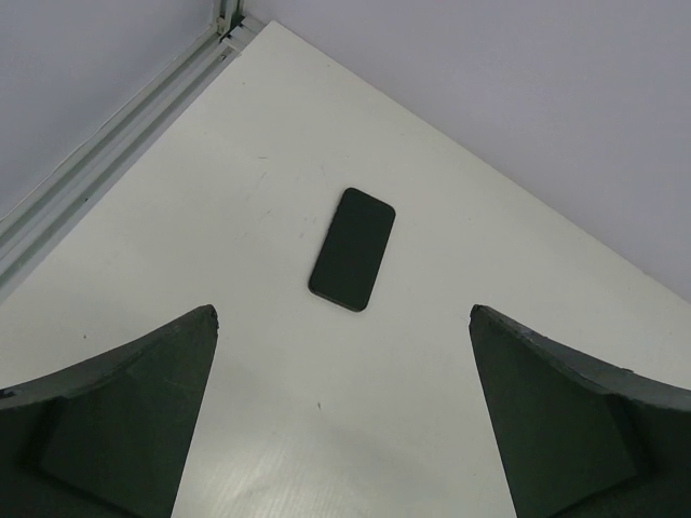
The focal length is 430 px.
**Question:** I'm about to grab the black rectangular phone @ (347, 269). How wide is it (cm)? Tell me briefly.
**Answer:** Best guess: 7.2 centimetres.

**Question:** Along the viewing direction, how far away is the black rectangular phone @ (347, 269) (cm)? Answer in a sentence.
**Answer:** I'd estimate 48.4 centimetres.

